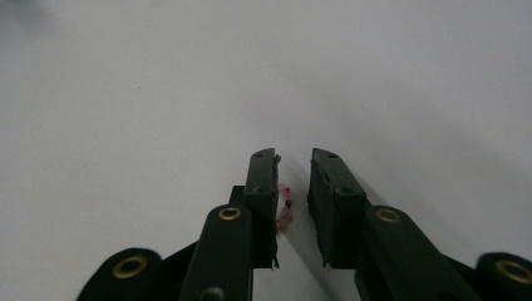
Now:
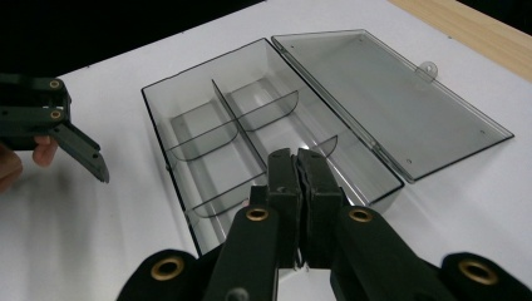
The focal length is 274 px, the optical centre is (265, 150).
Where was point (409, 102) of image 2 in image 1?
out of view
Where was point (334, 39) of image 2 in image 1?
out of view
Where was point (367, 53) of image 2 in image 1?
out of view
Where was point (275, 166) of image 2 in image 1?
on the gripper
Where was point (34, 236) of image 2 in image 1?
out of view
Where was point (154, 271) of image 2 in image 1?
on the gripper
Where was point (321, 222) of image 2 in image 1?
on the gripper
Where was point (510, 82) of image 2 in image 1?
out of view
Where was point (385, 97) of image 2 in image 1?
out of view
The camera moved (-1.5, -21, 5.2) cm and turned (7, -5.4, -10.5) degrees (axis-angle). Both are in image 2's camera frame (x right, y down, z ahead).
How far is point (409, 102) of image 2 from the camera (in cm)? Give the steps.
In image 1: out of view, so can't triangulate
Depth by eye ≈ 24.9 cm
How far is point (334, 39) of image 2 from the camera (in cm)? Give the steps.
In image 1: out of view, so can't triangulate
Depth by eye ≈ 30.1 cm
